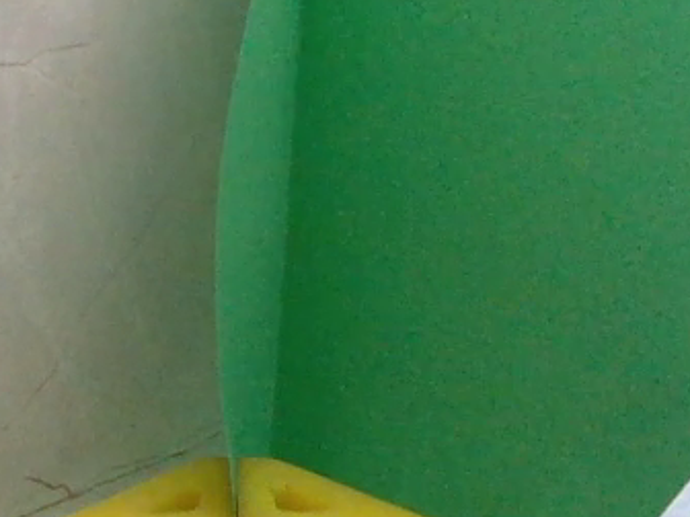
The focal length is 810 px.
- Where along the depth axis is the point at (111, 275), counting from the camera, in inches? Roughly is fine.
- approx. 4 in
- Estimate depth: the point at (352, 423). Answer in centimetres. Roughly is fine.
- approx. 11 cm
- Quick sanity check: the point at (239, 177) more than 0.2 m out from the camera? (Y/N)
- N
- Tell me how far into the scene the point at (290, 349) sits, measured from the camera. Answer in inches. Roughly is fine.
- approx. 4 in
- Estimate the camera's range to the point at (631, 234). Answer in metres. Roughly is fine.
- approx. 0.09 m
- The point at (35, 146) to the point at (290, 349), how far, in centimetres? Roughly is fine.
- approx. 4 cm
